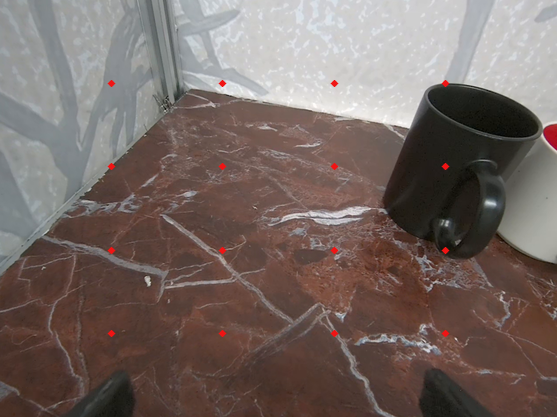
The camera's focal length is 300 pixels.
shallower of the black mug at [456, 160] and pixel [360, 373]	Pixel [360, 373].
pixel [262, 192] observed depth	287 mm.
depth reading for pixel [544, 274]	243 mm.
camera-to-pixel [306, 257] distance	236 mm.
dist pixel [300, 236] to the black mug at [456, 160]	127 mm.
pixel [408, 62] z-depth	390 mm.
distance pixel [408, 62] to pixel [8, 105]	432 mm.
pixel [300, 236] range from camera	251 mm.
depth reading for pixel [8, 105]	254 mm.
